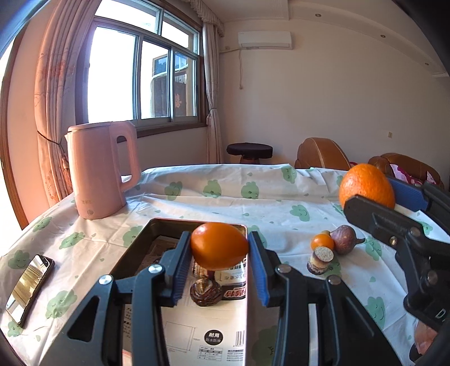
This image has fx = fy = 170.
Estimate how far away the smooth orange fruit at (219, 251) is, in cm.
11.0
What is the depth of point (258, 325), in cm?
14.0
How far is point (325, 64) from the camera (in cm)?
161.6
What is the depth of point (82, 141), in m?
0.261
